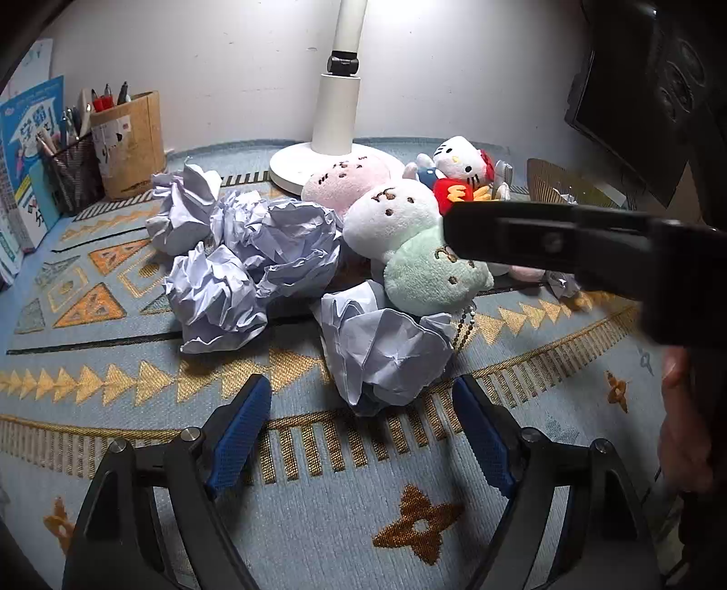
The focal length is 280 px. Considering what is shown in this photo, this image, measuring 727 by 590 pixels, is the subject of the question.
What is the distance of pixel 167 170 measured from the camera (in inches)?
10.74

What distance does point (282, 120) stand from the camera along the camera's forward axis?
31.3cm

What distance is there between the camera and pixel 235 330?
0.127m

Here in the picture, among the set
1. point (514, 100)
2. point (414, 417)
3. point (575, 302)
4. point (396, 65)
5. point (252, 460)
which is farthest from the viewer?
point (514, 100)

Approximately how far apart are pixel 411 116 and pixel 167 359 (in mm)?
431

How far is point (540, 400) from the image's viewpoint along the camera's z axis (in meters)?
0.145

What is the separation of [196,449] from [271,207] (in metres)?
0.100

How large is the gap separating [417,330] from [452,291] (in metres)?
0.028

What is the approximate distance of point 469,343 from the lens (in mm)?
168

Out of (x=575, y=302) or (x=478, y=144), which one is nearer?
(x=575, y=302)

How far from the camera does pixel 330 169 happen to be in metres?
0.143

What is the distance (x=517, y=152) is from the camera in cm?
43.4

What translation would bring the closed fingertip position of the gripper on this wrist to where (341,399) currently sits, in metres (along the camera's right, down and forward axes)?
(-0.009, 0.013, 0.003)

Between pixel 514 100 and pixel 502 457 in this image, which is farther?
pixel 514 100

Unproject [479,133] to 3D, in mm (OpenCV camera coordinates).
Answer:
(208, -298, 392)

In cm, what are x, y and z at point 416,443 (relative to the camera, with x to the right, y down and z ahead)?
(2.8, 6.9, 12.3)

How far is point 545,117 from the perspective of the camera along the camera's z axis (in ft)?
1.224

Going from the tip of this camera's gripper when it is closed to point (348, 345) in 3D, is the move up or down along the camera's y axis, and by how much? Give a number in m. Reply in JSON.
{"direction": "up", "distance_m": 0.019}

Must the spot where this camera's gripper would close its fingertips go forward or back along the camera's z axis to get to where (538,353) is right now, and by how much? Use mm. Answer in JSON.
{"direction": "forward", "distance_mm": 39}

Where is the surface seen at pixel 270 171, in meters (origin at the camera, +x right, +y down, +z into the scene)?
(-0.096, -0.140, 0.263)

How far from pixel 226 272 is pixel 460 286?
0.359ft

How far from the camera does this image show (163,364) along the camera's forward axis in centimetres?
12.6

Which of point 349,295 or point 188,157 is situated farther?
point 188,157

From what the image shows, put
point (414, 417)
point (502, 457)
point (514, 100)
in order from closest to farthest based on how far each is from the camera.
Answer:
point (502, 457)
point (414, 417)
point (514, 100)

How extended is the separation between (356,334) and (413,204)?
0.224ft

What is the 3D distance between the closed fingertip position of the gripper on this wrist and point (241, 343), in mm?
62

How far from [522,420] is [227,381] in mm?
168
